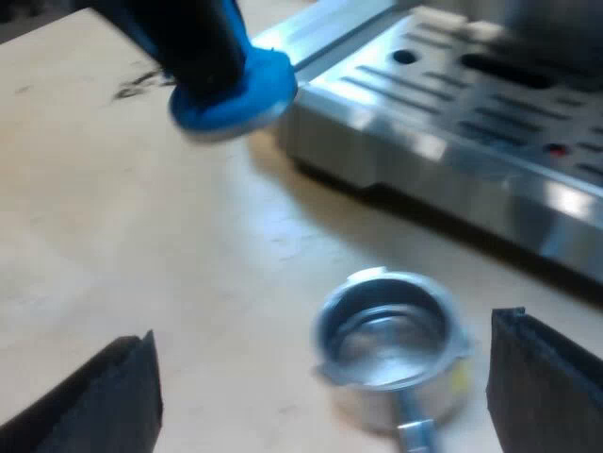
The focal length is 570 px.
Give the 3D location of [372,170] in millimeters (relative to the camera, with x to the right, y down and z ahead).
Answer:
(37, -39, 338)

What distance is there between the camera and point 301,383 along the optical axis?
263 millimetres

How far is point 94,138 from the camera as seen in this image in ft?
1.40

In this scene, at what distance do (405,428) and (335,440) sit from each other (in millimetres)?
31

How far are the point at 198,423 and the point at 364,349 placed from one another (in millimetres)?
80

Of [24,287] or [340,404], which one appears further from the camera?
[24,287]

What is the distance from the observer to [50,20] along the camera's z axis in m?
0.60

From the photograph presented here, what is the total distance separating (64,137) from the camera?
0.43 metres

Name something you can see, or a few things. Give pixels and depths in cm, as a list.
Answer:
- blue tamper (231,90): 21.9 cm
- holder (391,344): 25.7 cm

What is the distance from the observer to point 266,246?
328 mm

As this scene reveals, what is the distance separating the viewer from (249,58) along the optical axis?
220 mm

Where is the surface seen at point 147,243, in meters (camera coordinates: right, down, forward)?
(-0.096, 0.004, 0.340)

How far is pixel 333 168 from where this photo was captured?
35.9 cm

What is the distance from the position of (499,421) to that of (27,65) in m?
0.54

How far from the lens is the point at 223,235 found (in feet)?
1.11

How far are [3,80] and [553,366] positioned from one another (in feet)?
1.77

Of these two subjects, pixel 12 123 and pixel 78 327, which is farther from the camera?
pixel 12 123

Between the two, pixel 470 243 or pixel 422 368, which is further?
pixel 470 243
